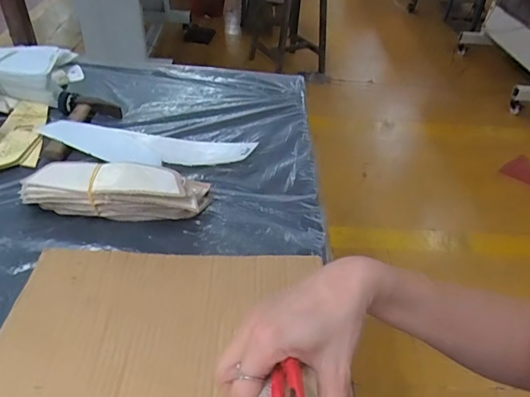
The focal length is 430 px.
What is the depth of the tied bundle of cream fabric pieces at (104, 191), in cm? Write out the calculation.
Endpoints: (19, 194), (211, 198)
Actual size ≈ 21.5 cm
Apparent size = √((211 - 19)² + (198 - 194)²) = 192 px
Distance from the camera = focal length · actual size / apparent size = 430 · 21.5 / 192 = 48.2 cm
